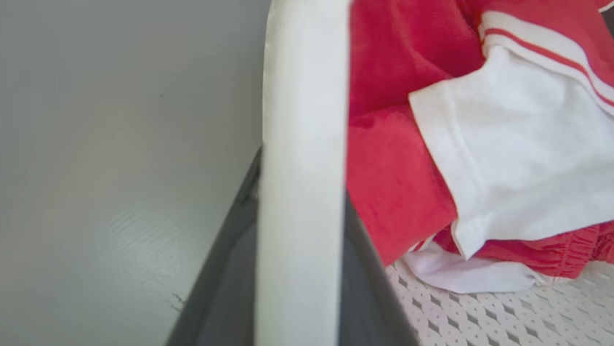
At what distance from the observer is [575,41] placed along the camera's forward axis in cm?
15.1

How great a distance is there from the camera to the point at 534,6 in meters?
0.149

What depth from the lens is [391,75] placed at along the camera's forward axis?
0.156 m

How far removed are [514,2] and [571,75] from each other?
39mm

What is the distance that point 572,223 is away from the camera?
17.7cm

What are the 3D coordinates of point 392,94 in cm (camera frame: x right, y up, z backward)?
(3.7, 3.5, -15.8)

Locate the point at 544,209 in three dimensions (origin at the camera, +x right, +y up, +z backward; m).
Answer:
(0.110, -0.017, -0.174)

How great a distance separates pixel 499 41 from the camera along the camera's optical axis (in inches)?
5.67

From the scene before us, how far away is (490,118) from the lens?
149 millimetres

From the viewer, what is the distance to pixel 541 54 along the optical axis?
0.145m

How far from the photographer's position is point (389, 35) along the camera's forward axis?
0.153 metres

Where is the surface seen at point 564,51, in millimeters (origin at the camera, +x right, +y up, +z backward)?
(106, 50, -146)

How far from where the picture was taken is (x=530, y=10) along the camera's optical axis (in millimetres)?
148
